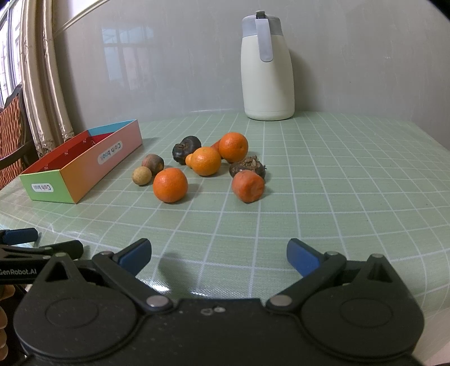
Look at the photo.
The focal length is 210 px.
Seen from the camera, does reaching the grey handle from its right put the hand between the round orange mandarin at x=170, y=185 and the grey handle?
=> No.
If a bug swapped left and right in a detector, which object would it wrongly call the left one, the grey handle or the blackish round fruit at x=186, y=149?
=> The grey handle.
Stretching a string straight from the camera to each, which of the grey handle or the round orange mandarin at x=170, y=185 needs more string?
=> The grey handle.
